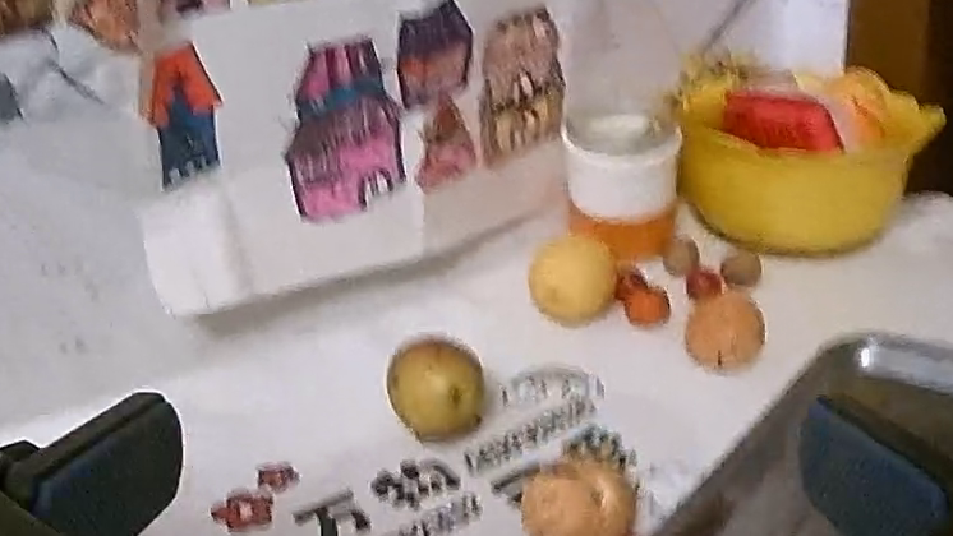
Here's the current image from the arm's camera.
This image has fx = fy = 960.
**Suppose the robot is aiming for the white-lidded jar but is positioned above the greenish-yellow fruit @ (x=436, y=386) by mistake. To fix this, should it move right or left?
A: left B: right**
B

**If the gripper always grabs whichever remaining object is closest to the camera, would it grab the white-lidded jar later than the brownish round fruit @ (x=579, y=509)?
A: no B: yes**
B

**Sorting objects by depth in ascending order, with depth measured from the camera, which comes first, the white-lidded jar or the brownish round fruit @ (x=579, y=509)?
A: the white-lidded jar B: the brownish round fruit**
B

**Is the greenish-yellow fruit @ (x=436, y=386)'s pixel column index in the image lower than the white-lidded jar's?
A: yes B: no**
A

